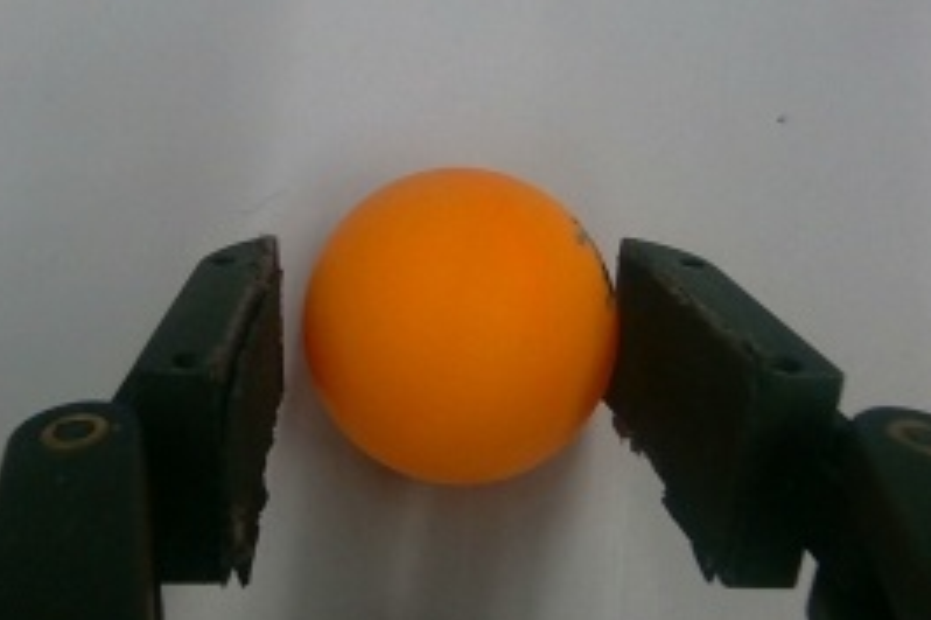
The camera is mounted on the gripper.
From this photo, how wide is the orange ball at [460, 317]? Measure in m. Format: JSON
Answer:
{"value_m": 0.034}
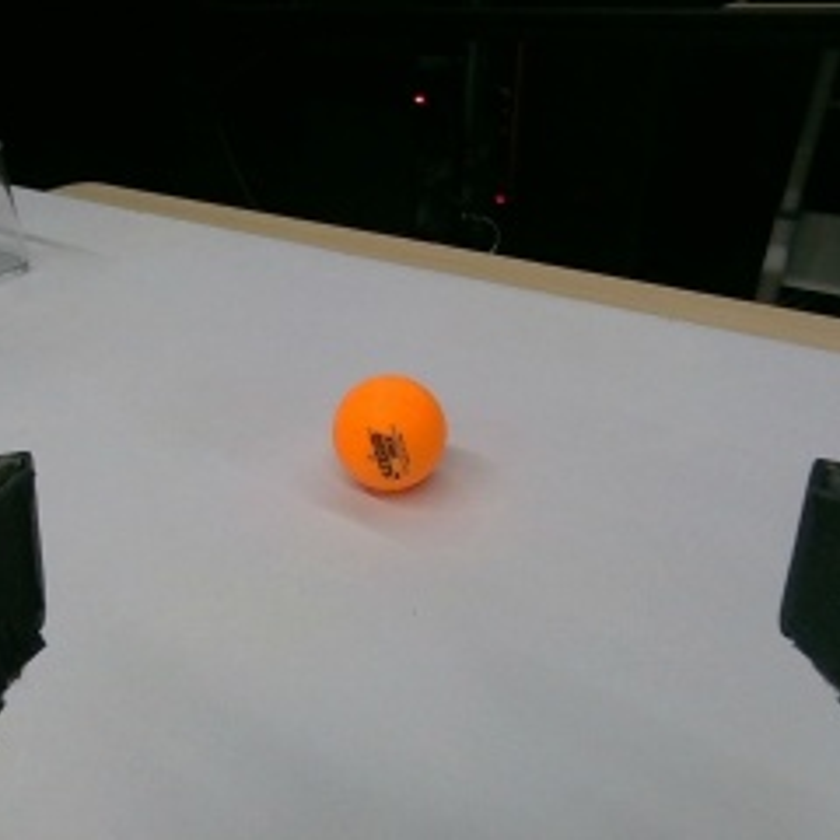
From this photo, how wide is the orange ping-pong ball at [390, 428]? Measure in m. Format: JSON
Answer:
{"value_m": 0.038}
